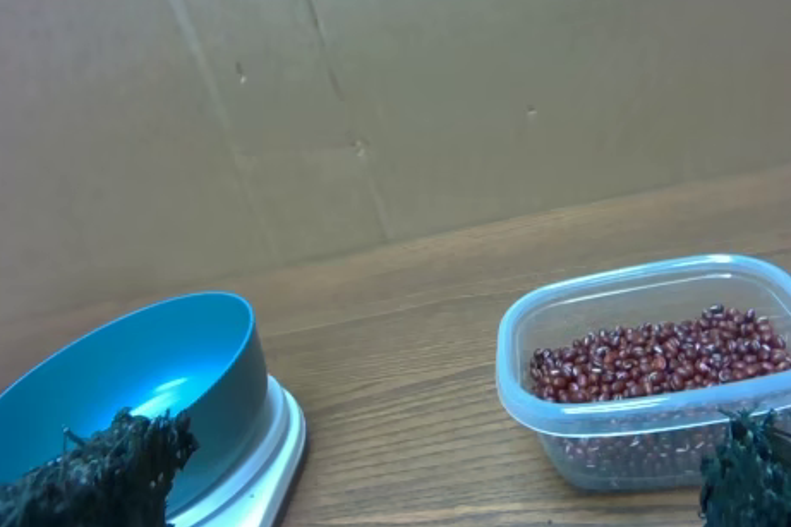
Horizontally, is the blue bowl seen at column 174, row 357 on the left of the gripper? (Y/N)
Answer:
Y.
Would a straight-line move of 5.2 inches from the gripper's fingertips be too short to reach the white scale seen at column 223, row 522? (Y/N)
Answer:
Y.
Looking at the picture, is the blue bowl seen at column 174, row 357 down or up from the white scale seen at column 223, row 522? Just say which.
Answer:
Up.
